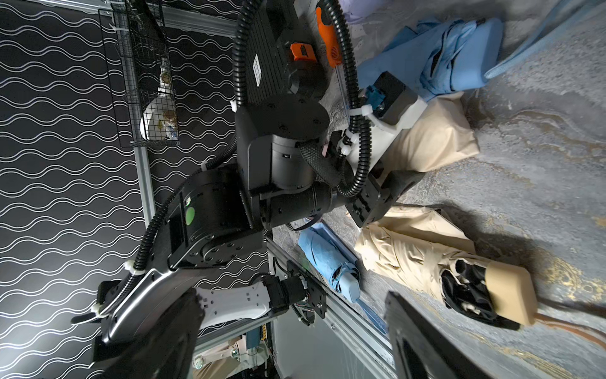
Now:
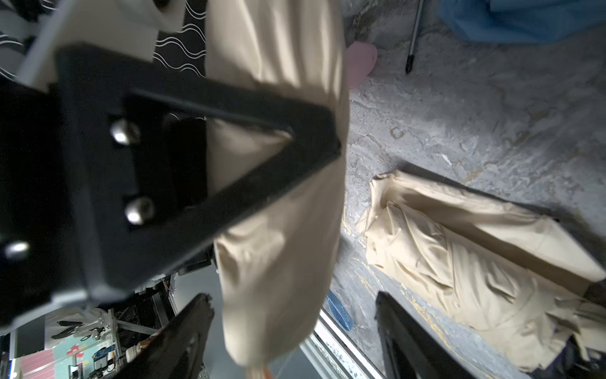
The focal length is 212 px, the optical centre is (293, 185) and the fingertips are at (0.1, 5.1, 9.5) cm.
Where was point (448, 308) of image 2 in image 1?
[406, 282]
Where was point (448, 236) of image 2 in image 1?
[392, 236]
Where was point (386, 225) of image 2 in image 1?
[361, 240]
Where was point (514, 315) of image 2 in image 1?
[425, 271]
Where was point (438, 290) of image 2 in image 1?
[395, 271]
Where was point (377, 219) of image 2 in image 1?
[358, 238]
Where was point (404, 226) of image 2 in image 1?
[368, 238]
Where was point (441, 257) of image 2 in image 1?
[389, 250]
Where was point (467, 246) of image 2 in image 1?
[401, 239]
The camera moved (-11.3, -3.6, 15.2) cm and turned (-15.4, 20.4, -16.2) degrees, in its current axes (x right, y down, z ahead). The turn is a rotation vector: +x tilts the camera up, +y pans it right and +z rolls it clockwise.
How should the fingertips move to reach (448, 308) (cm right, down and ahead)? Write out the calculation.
In image 1: (406, 282)
Lens distortion: small
Without the rotation = (406, 282) rotated by (15.4, -20.4, 16.2) degrees = (299, 227)
Parallax in x = 299 − 448 = -149 px
Pixels from centre = 299 − 293 = 6 px
Depth = (focal length × move right − pixels from centre × move ahead) ÷ parallax = (212 × (-11.3) − 6 × 15.2) ÷ (-149) = (-2395.6 − 91.2) ÷ (-149) = -2486.8 ÷ (-149) = 16.7 cm
Right of the camera ≈ 12.2 cm
Down from the camera ≈ 9.1 cm
Offset = (right, down, depth) − fingertips = (12.2, 9.1, 16.7) − (0.1, 5.1, 9.5) = (12.1, 4.0, 7.2) cm
Would the fingertips close on that exact spot? no
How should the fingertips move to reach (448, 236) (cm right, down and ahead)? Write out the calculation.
In image 1: (392, 236)
Lens distortion: small
Without the rotation = (392, 236) rotated by (15.4, -20.4, 16.2) degrees = (301, 189)
Parallax in x = 301 − 448 = -147 px
Pixels from centre = 301 − 293 = 8 px
Depth = (focal length × move right − pixels from centre × move ahead) ÷ parallax = (212 × (-11.3) − 8 × 15.2) ÷ (-147) = (-2395.6 − 121.6) ÷ (-147) = -2517.2 ÷ (-147) = 17.1 cm
Right of the camera ≈ 12.5 cm
Down from the camera ≈ 3.8 cm
Offset = (right, down, depth) − fingertips = (12.5, 3.8, 17.1) − (0.1, 5.1, 9.5) = (12.4, -1.3, 7.6) cm
Would the fingertips close on that exact spot? no
